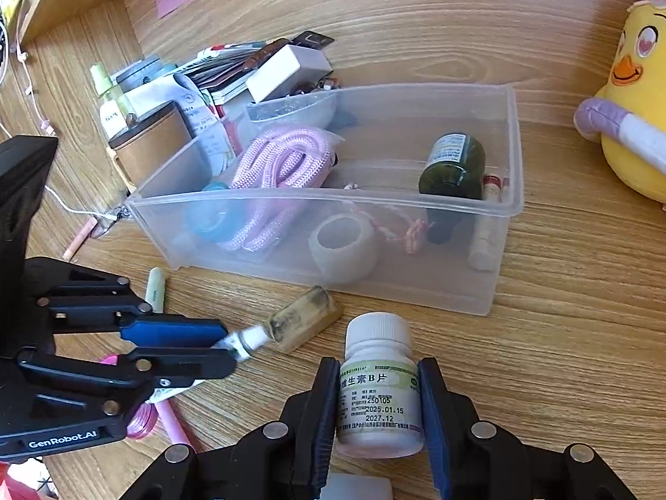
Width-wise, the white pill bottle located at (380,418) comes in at 2.6 cm.
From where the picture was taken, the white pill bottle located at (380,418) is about 9.4 cm away.
